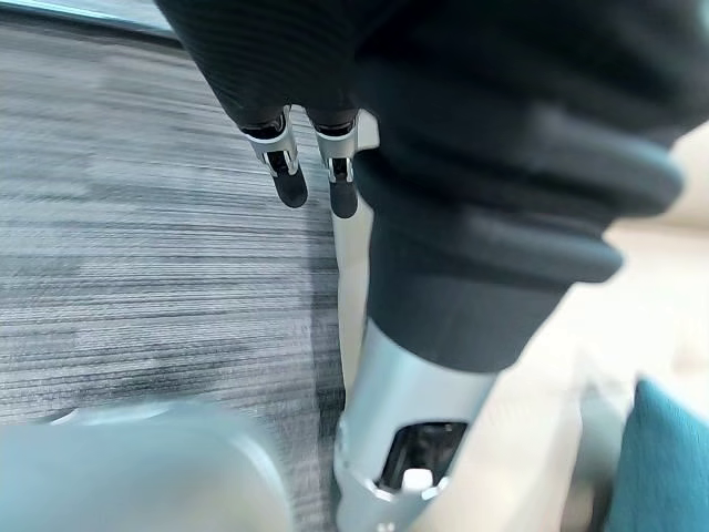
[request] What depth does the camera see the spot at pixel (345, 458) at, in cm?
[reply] Depth: 7.7 cm.
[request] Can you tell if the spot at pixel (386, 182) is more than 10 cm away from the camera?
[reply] No
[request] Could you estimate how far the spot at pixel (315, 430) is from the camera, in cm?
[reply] I'd say 59.2 cm.
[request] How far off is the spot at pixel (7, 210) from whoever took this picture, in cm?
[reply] 51.4 cm.
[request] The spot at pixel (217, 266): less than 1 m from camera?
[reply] Yes
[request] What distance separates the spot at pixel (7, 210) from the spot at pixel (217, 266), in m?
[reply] approx 0.302 m
